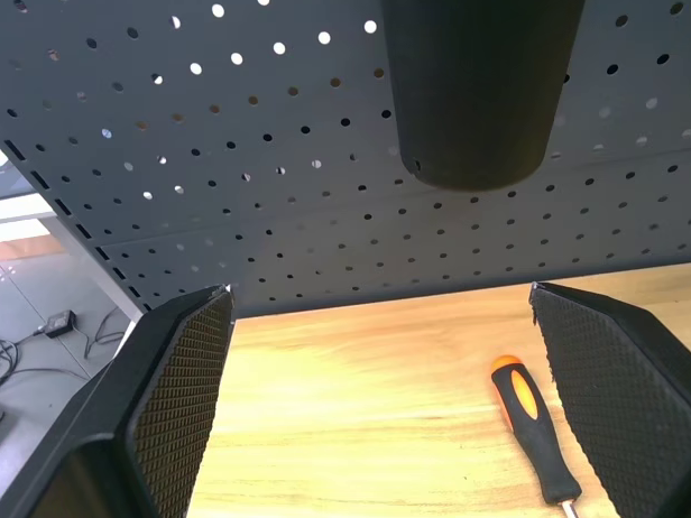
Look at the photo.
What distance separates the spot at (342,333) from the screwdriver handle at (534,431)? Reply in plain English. I get 14.5 centimeters.
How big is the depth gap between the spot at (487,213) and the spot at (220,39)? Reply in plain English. 8.6 centimeters, approximately.
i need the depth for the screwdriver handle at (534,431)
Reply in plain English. Close to 25.5 centimeters.
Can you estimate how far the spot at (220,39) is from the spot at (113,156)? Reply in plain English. Roughly 11.7 centimeters.
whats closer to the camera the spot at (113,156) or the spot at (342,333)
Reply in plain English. The spot at (113,156), I think.
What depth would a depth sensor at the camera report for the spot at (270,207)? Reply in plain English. Its depth is about 31.7 centimeters.
